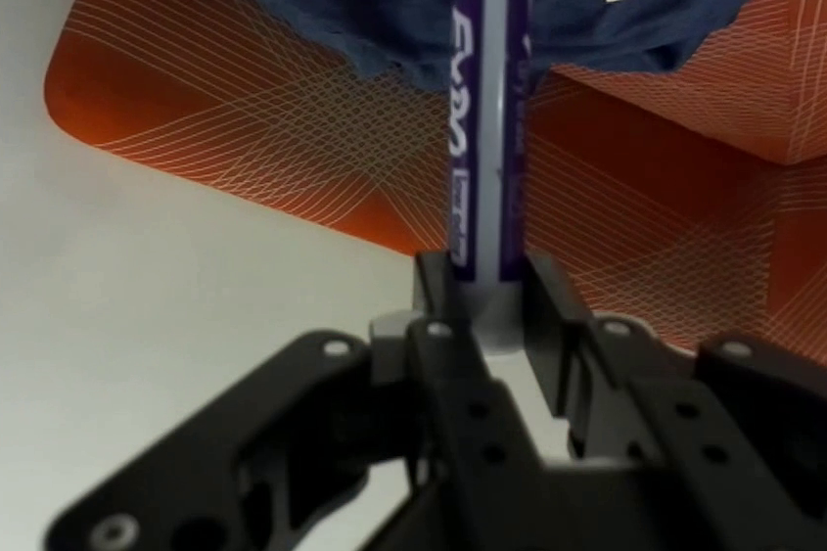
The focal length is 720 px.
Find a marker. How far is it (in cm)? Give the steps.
Pixel: (490, 129)
Endpoints: (449, 82), (526, 84)
Size in the image = √((526 - 449)² + (84 - 82)²) = 77 px
Real size ≈ 1.7 cm
Distance = focal length × real size / size in the image = 720 × 1.7 / 77 = 15.9 cm
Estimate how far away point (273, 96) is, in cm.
106.2
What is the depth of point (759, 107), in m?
1.086
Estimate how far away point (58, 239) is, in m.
1.093
